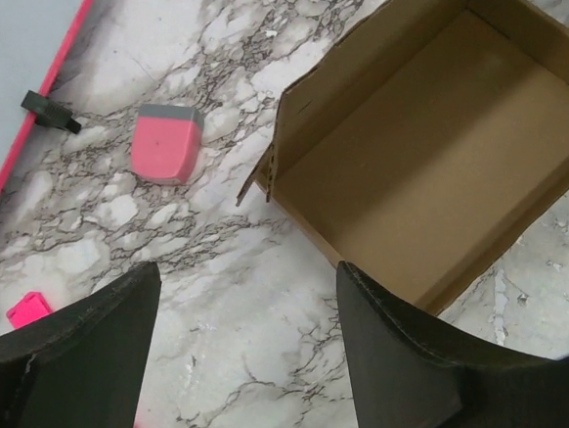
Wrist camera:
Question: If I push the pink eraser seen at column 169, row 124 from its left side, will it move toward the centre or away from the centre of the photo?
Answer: Toward the centre.

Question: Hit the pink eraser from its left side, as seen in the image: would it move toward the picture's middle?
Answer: Yes.

